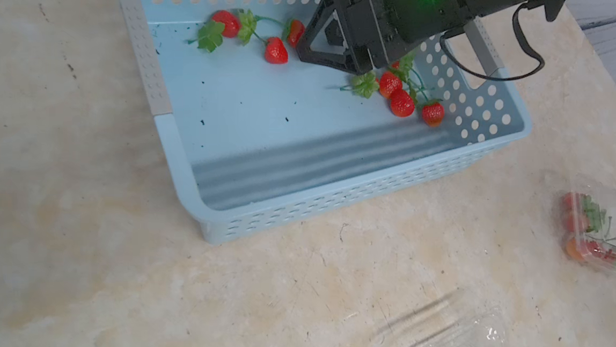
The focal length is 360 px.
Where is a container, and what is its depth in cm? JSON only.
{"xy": [598, 212], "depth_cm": 39.2}
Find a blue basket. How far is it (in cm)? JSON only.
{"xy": [280, 147], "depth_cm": 30.9}
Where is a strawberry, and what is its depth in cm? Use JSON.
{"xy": [276, 56], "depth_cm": 33.1}
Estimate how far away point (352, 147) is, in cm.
33.6
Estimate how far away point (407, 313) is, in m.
0.306
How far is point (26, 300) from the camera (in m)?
0.218
